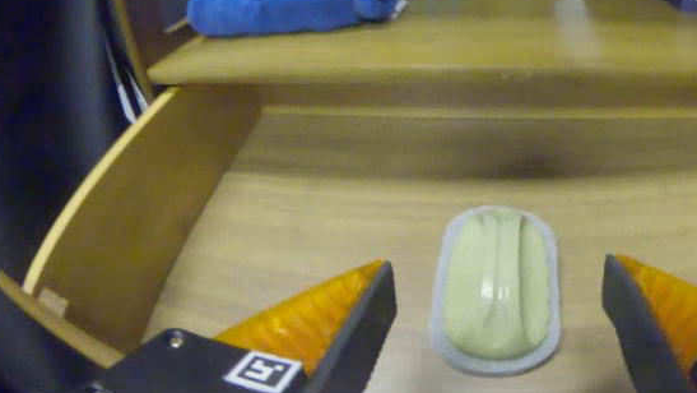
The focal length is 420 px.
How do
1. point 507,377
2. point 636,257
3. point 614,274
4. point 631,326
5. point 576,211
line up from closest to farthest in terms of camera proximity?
point 631,326 < point 614,274 < point 507,377 < point 636,257 < point 576,211

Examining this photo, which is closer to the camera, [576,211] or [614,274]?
[614,274]

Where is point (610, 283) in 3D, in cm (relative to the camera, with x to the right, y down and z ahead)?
(8.8, 4.1, 12.5)

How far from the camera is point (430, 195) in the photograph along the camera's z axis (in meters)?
0.32

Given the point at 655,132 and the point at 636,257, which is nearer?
the point at 636,257

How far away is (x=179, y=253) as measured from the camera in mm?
316

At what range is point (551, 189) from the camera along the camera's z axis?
0.961 ft

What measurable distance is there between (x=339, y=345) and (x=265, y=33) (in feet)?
0.91

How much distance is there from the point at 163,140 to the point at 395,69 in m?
0.18

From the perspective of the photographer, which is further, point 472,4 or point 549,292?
point 472,4

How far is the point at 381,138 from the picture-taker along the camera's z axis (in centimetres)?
37.6

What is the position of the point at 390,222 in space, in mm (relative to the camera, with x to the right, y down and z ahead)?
(30, 22, 305)

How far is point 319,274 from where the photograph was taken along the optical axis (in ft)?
0.93

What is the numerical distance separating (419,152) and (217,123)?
183 mm

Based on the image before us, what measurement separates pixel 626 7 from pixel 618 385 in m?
0.36

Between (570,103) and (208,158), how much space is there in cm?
33.5

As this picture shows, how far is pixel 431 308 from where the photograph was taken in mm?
241

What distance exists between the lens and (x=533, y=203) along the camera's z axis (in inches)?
11.36

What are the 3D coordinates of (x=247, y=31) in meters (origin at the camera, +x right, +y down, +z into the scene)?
(-0.088, -0.139, 0.302)

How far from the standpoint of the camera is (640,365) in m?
0.09

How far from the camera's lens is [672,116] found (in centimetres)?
31.4

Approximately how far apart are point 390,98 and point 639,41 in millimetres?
232

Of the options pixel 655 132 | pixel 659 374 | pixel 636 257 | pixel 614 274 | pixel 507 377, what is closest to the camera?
pixel 659 374
